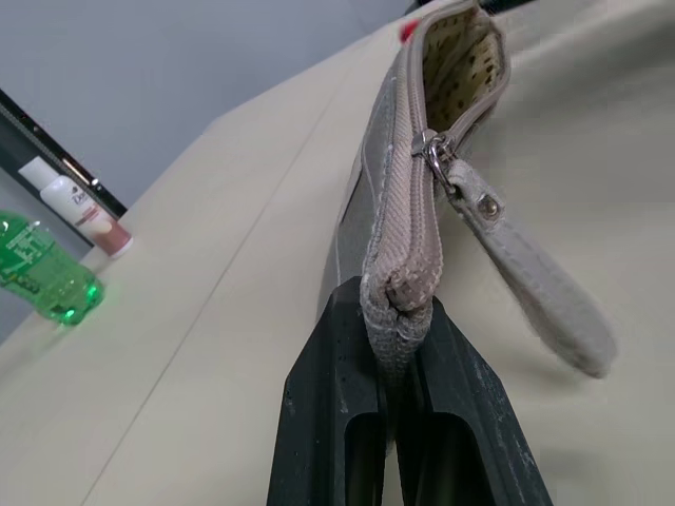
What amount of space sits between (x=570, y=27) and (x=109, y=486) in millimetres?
422

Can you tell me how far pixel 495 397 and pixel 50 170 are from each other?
0.586 m

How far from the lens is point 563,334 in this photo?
110 mm

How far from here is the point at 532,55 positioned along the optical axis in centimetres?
30.6

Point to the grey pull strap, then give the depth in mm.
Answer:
[534, 285], 97 mm

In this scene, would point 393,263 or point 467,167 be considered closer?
point 393,263

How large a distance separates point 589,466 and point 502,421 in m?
0.073

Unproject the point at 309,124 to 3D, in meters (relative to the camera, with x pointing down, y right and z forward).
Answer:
(-0.158, -0.035, 0.511)

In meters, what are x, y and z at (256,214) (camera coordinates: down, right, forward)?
(-0.037, -0.076, 0.390)

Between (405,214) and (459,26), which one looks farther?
(459,26)

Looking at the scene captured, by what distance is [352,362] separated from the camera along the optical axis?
65 mm

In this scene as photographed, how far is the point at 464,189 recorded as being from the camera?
88 mm

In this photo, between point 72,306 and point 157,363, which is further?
point 72,306

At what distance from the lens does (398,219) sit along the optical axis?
75mm

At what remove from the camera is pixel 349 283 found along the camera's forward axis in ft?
0.275

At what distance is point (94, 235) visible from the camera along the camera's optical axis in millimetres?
527

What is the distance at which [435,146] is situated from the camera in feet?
0.302

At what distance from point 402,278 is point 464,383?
0.060 ft
